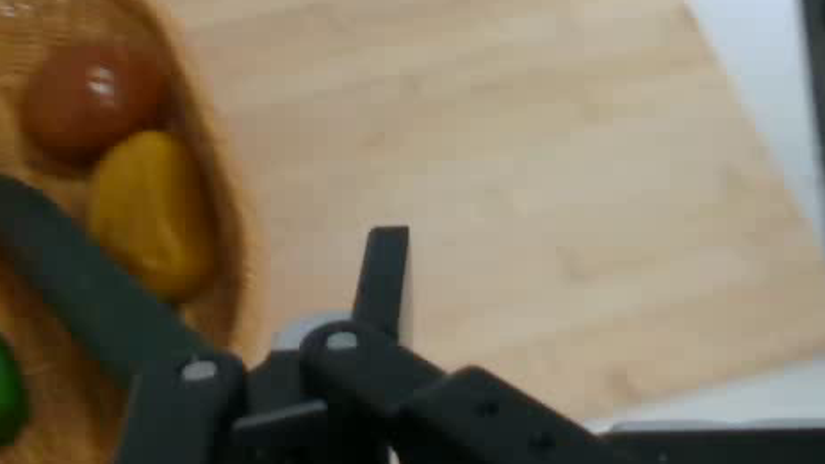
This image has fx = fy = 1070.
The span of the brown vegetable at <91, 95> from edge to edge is 8.0 cm.
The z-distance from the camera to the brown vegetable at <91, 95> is 58.5 cm.
